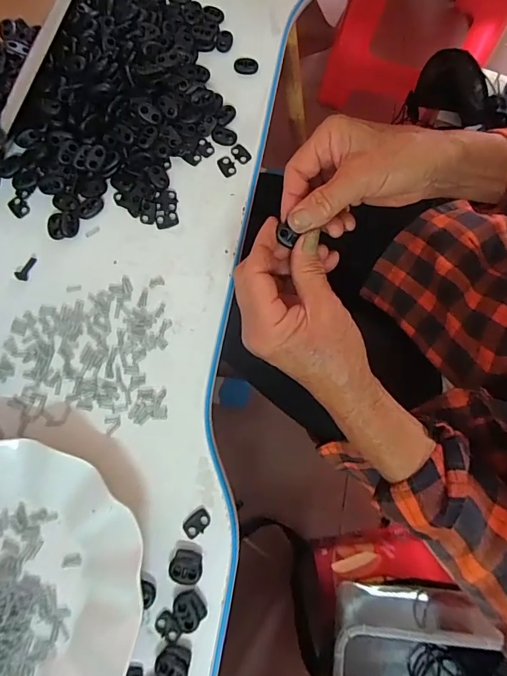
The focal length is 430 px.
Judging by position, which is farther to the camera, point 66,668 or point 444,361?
point 444,361

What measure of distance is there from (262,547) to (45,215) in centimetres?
87.6

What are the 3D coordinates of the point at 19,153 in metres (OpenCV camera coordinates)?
(-0.200, -0.165, 0.351)

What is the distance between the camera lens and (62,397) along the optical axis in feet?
1.152

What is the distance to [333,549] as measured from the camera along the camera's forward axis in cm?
93.2

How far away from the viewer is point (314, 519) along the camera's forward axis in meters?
1.033

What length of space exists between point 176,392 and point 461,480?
0.210 meters

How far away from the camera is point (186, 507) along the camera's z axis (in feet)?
1.140

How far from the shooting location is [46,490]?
34.5 cm

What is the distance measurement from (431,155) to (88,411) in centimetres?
31.1

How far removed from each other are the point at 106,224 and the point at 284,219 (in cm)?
15.2

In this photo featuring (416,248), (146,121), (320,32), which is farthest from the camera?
(320,32)

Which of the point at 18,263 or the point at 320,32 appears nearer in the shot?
the point at 18,263

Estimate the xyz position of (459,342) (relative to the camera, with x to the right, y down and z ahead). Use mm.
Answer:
(189, -4, 388)

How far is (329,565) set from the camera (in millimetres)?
905

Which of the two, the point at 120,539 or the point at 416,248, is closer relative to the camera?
the point at 120,539

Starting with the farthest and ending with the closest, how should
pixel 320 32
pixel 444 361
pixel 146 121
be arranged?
pixel 320 32 > pixel 444 361 > pixel 146 121

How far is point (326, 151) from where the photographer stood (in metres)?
0.282

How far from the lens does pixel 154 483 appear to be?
348 mm

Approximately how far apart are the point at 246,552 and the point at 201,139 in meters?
0.994

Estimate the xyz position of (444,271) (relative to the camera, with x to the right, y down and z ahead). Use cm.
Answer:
(19.4, -7.4, 41.1)

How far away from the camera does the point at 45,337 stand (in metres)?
0.352

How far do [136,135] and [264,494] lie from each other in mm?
882
